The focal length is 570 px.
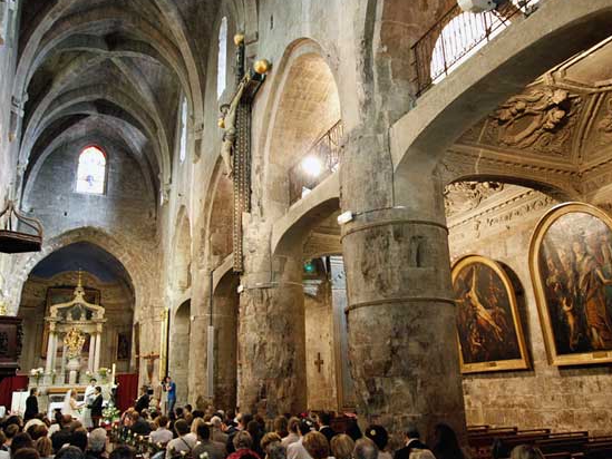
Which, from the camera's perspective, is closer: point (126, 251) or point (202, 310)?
point (202, 310)

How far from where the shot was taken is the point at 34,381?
24328 mm

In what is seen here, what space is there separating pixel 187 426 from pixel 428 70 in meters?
5.67

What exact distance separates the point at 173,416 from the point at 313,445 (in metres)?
6.23

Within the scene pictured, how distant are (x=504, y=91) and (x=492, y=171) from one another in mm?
2766

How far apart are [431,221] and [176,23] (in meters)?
13.4

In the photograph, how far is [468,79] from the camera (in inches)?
240

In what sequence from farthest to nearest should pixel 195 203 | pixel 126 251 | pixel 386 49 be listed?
pixel 126 251 > pixel 195 203 > pixel 386 49

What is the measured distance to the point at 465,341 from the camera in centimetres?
1178

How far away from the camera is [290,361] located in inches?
422

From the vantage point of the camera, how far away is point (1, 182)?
1448 centimetres

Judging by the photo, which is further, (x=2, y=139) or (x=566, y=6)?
(x=2, y=139)

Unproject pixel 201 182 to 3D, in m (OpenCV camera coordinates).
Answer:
(-3.18, -1.44, 17.22)

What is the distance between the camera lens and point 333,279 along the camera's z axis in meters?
17.0

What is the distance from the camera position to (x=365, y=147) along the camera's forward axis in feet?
25.0

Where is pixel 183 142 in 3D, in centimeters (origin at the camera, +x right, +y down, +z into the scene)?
(-459, -328, 2121)

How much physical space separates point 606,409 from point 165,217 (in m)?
18.4

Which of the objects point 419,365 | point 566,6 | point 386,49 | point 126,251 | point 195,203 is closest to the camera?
point 566,6

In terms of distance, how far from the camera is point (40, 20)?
1664cm

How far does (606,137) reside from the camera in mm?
9331

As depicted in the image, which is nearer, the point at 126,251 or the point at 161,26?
the point at 161,26

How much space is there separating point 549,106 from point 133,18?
49.5 feet

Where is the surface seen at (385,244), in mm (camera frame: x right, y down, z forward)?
(988, 187, 7068)
